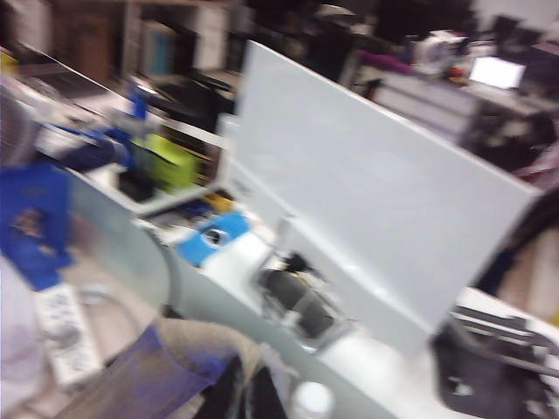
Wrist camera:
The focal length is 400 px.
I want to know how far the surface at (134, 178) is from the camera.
89.3 centimeters or so.
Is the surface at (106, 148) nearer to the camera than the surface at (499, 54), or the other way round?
Looks like the surface at (106, 148).
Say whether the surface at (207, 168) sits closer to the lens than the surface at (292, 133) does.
nope
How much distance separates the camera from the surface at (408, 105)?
Estimated at 407.3 centimeters.
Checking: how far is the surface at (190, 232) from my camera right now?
Maybe 94.0 centimeters.
